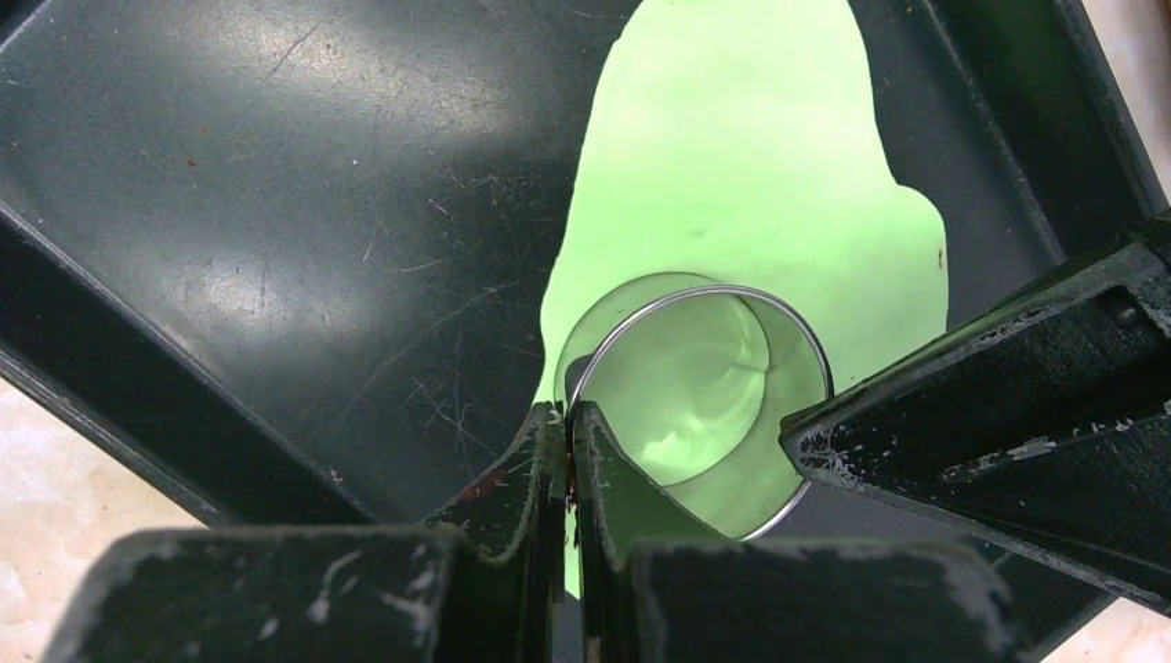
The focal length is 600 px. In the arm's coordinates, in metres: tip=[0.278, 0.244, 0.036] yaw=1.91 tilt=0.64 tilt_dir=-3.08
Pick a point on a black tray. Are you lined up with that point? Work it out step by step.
Black tray: at (286, 162)
Where the gripper would land, going straight down: (555, 386)
Offset right in the picture: about -0.065 m
Offset up in the picture: about 0.062 m
Picture right, in the arm's axes = (cos(yaw), sin(yaw)) = (cos(1.91), sin(1.91)) = (-0.333, 0.943)
Picture up, in the arm's axes = (-sin(yaw), cos(yaw)) = (-0.943, -0.333)
Move = offset right * picture right + offset up * picture up = -0.065 * (-0.333, 0.943) + 0.062 * (-0.943, -0.333) = (-0.037, -0.082) m
Goal = tip + move = (0.278, 0.244) + (-0.037, -0.082) = (0.241, 0.162) m
Length of the move = sqrt((-0.037)^2 + (-0.082)^2) = 0.090 m
Lined up (within 0.02 m)? 0.090 >= 0.02, so no
